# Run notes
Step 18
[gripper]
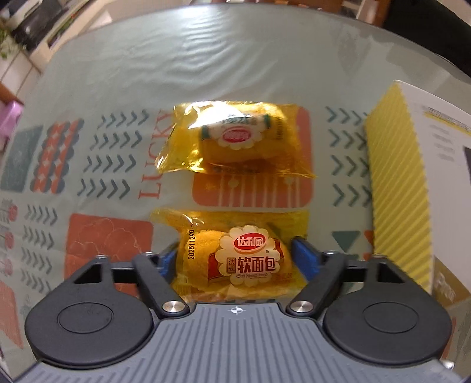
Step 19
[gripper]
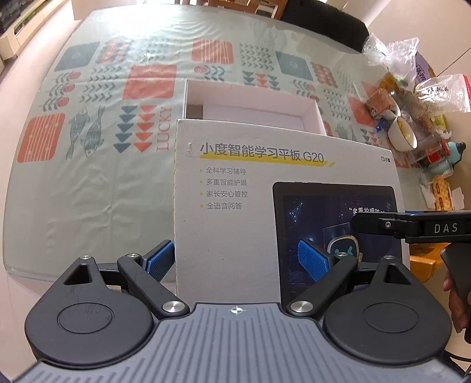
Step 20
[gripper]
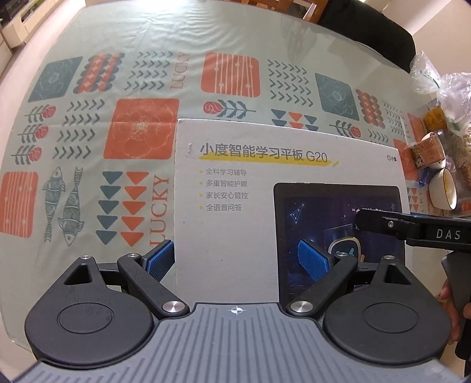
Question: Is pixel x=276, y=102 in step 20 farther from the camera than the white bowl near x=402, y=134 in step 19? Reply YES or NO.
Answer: NO

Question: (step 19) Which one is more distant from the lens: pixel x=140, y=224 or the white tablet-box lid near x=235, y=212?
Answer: pixel x=140, y=224

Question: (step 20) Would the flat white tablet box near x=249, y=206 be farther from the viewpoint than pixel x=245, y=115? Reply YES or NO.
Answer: NO

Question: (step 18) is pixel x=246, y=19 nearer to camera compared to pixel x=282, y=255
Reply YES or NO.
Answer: NO

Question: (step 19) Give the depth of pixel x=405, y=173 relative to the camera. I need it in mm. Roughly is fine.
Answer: ~525 mm

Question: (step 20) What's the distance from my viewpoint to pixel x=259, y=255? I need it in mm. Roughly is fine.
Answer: ~137 mm

